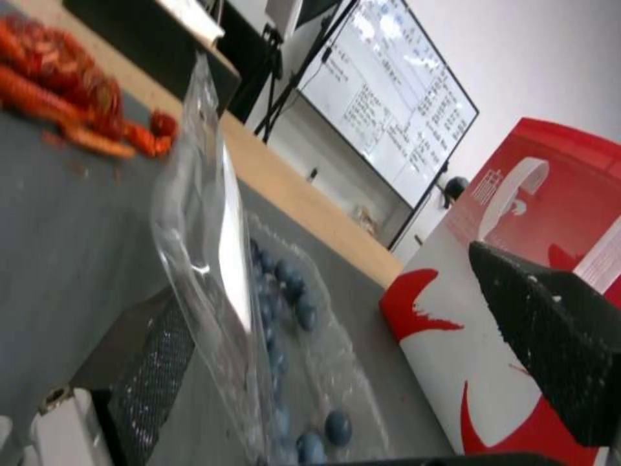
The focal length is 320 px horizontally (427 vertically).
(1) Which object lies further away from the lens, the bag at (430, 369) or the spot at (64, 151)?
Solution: The more distant is the bag at (430, 369).
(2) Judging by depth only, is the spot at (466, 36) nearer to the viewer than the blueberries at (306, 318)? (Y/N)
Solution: N.
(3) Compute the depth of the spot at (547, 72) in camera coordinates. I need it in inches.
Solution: Estimated at 114.7in.
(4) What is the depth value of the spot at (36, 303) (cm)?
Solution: 14.8cm, roughly.
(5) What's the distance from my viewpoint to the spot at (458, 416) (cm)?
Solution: Estimated at 35.3cm.
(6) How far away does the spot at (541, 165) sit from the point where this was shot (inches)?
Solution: It's roughly 13.3in from the lens.
